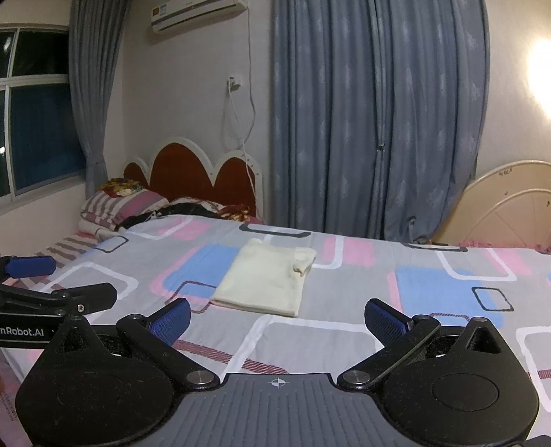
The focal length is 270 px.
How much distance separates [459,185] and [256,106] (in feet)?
4.542

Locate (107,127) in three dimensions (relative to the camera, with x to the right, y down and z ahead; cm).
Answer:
(-148.1, -86.5, 189.8)

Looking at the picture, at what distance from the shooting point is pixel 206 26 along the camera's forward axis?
1.573m

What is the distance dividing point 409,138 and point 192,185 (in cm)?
151.7

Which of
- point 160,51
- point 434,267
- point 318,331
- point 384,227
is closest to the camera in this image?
point 318,331

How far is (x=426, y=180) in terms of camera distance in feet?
4.426

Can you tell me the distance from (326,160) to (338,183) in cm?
15.8

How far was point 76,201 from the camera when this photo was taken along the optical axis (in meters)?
1.696

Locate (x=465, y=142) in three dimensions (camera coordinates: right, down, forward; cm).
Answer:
(108.0, -47.6, 117.5)

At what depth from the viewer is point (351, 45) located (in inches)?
50.89

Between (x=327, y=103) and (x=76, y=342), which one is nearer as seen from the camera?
(x=76, y=342)

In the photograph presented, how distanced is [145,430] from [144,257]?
2.395 ft

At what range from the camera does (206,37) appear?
1.601 metres

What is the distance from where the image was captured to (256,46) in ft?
5.012

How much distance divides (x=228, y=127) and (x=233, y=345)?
1.653m

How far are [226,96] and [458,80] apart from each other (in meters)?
1.538

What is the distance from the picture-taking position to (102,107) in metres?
1.760

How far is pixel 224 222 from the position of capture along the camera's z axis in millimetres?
945

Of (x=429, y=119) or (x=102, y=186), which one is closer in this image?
(x=429, y=119)

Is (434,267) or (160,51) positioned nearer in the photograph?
(434,267)

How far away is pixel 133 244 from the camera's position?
736 millimetres

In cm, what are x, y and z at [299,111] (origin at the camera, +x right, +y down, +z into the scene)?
(13.9, -67.2, 147.8)

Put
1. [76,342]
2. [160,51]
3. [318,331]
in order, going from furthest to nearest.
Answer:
[160,51] → [318,331] → [76,342]
